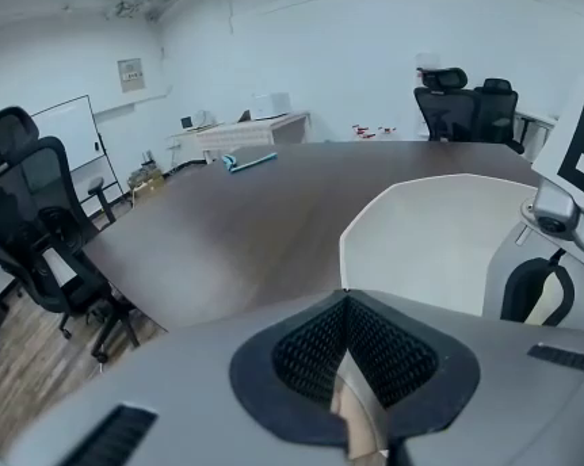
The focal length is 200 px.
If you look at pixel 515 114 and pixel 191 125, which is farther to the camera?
pixel 191 125

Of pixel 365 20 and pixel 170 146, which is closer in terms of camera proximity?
pixel 365 20

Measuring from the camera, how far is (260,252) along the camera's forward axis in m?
0.346

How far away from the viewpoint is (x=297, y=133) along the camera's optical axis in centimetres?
254.1

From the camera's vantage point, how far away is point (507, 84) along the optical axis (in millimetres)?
1081

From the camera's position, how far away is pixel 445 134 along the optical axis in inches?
45.82

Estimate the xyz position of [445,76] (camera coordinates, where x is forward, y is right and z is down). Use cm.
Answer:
(78.7, 90.1, -95.5)

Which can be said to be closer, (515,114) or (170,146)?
(515,114)

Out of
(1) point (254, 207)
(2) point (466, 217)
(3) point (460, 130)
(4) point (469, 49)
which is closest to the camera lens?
(2) point (466, 217)

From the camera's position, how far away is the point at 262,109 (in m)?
2.089

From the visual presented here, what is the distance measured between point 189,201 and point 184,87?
4248 mm

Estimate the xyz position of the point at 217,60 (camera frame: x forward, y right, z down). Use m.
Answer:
(2.729, -1.429, -2.761)

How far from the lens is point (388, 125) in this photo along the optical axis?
2166mm

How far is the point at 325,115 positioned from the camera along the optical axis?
8.125 ft

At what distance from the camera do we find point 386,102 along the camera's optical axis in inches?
79.21

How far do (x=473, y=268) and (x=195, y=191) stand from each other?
0.704 metres

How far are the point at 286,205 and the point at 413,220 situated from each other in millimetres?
286

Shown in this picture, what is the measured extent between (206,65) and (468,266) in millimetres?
4323

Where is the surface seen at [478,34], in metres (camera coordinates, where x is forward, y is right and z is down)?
(0.998, 2.022, -2.258)

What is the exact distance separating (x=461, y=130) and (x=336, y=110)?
1.762 m

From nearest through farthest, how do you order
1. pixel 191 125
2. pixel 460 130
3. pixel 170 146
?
1. pixel 460 130
2. pixel 191 125
3. pixel 170 146

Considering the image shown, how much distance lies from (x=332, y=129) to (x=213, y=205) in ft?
8.303

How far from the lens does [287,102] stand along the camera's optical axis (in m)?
2.306
